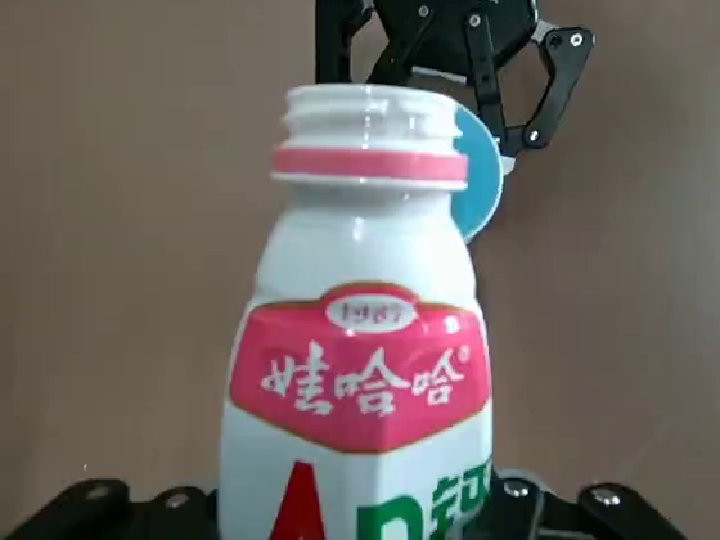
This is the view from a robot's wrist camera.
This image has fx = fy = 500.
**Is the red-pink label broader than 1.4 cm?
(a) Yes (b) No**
(a) Yes

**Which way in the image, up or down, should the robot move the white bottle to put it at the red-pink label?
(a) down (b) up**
(b) up

